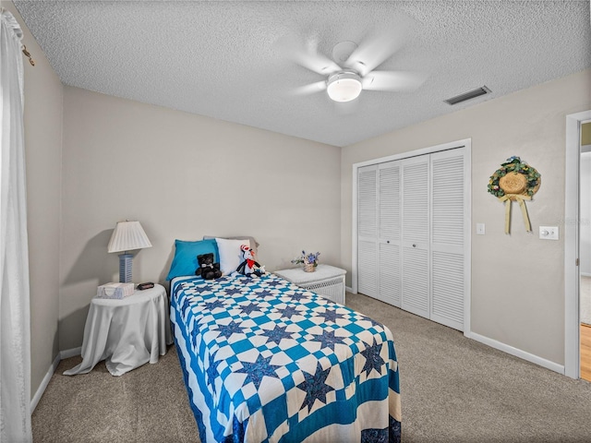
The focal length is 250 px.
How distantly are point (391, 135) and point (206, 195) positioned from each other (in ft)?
8.55

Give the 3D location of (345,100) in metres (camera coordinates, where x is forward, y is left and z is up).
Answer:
(2.03, -0.41, 0.98)

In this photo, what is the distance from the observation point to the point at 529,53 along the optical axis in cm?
179

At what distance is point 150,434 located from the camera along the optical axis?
59.4 inches

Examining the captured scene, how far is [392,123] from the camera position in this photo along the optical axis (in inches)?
125

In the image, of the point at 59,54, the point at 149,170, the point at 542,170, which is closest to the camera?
the point at 59,54

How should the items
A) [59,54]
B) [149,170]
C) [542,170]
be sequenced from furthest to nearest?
[149,170], [542,170], [59,54]

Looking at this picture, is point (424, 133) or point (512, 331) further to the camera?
point (424, 133)

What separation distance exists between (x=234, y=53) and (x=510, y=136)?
259 centimetres

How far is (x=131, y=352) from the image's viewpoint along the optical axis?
6.91ft

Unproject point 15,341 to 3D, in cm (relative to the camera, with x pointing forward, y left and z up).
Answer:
(117, 130, -56)

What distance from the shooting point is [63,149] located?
227 cm

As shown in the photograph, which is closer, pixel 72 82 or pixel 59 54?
pixel 59 54

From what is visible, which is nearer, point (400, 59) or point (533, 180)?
point (400, 59)

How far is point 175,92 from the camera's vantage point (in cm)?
240

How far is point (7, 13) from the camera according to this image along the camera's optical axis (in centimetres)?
115

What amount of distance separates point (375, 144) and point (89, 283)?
12.6ft

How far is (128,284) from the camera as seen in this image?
2223mm

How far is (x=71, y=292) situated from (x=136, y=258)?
567 millimetres

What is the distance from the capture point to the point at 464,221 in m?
2.75

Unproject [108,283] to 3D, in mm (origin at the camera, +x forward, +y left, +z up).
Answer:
(2285, 1696, -565)

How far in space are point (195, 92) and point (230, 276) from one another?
1.84 metres

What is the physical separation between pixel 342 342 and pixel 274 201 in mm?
2466
